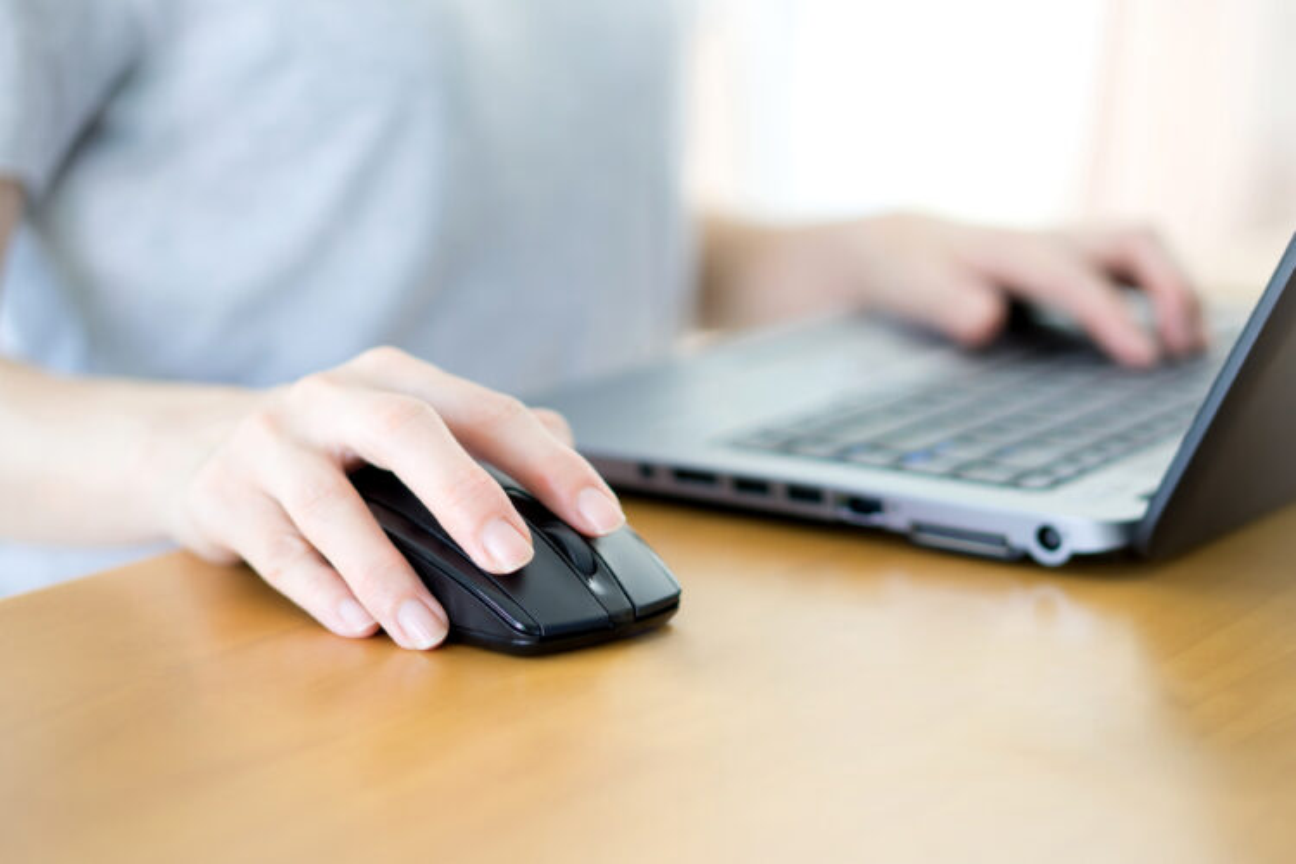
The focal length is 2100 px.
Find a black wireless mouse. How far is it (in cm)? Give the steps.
Location: (534, 593)
Endpoints: (351, 479), (669, 617)
Span in pixels = √((669 − 351)² + (617 − 479)²) = 347 px
Actual span ≈ 9.0 cm
Distance from the camera = focal length × actual span / span in pixels = 2100 × 9.0 / 347 = 54.5 cm
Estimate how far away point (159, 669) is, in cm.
53.5
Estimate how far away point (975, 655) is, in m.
0.537
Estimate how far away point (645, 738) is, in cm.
49.3
